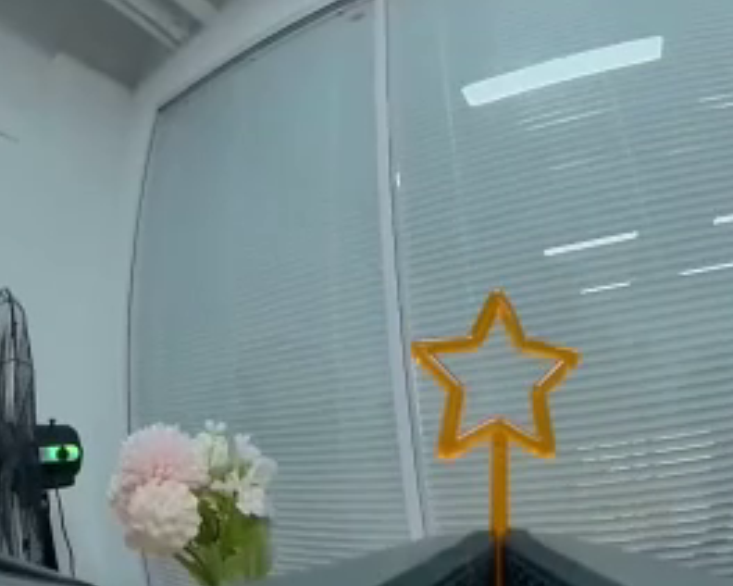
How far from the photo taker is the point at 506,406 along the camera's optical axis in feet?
2.46

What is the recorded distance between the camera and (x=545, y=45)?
0.87m

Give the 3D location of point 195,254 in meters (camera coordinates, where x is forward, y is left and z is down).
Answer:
(1.375, 0.544, -0.124)

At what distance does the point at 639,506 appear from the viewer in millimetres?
569

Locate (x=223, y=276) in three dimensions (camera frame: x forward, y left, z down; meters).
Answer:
(1.273, 0.419, -0.050)

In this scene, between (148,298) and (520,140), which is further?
(148,298)

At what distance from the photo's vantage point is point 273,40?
4.722 feet

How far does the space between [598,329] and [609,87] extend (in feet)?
1.77

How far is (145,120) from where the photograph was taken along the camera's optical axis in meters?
1.80

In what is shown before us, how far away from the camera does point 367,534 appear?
864 mm

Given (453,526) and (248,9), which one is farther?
(248,9)

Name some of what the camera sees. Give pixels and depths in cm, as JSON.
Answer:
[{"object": "orange star stick", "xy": [495, 381], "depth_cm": 77.3}]

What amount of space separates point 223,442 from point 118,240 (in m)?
1.67

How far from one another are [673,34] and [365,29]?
0.87m

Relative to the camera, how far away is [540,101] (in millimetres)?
843

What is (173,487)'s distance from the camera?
0.811ft

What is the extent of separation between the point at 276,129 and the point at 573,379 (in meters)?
1.11

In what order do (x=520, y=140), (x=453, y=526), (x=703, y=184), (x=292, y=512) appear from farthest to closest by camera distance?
(x=292, y=512)
(x=520, y=140)
(x=453, y=526)
(x=703, y=184)
